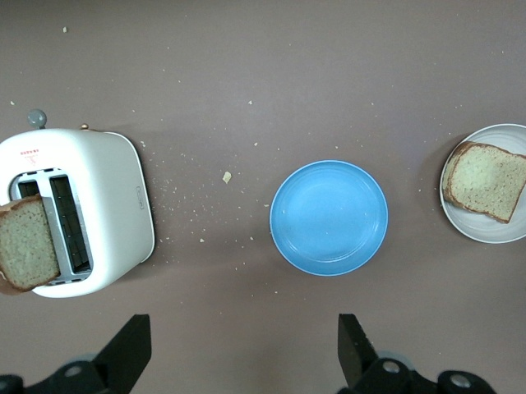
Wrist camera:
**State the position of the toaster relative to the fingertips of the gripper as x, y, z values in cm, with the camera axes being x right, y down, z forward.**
-21.6, -9.7, 23.2

